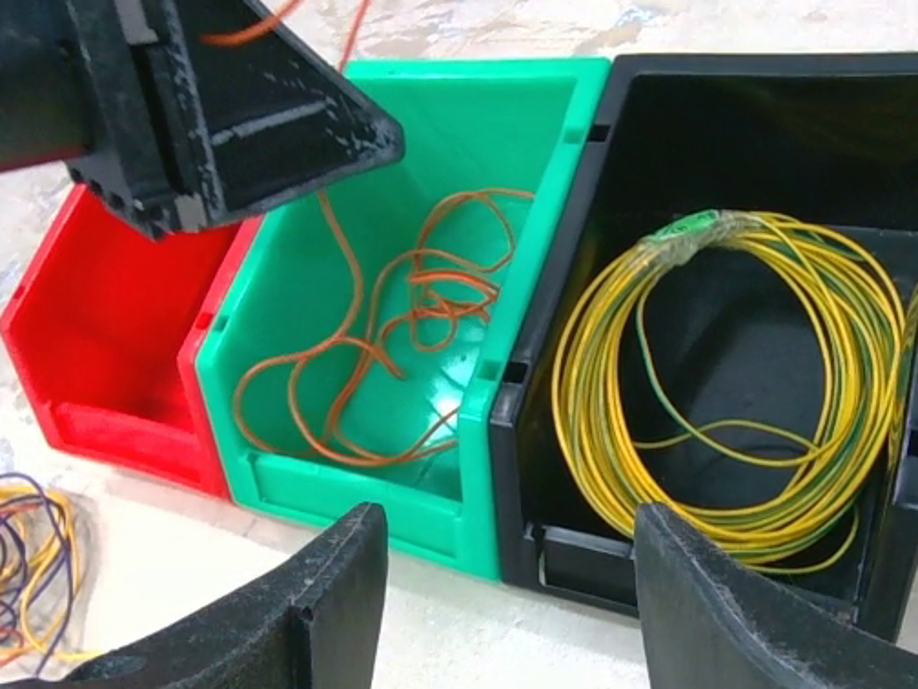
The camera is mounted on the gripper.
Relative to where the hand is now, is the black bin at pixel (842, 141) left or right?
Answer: right
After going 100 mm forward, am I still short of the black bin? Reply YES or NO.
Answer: YES
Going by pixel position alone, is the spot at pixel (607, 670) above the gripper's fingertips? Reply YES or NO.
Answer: NO
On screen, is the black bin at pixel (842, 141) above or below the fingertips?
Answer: above
